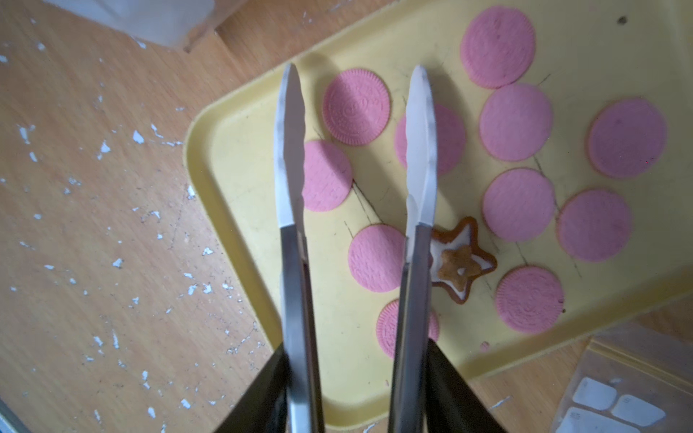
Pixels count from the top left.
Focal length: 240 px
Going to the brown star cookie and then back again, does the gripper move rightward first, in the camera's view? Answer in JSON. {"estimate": "yes"}
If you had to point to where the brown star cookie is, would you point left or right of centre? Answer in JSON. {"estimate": "right"}
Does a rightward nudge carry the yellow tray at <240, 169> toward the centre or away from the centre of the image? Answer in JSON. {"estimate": "toward the centre"}
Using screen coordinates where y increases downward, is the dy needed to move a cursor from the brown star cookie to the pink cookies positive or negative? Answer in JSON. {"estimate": "negative"}
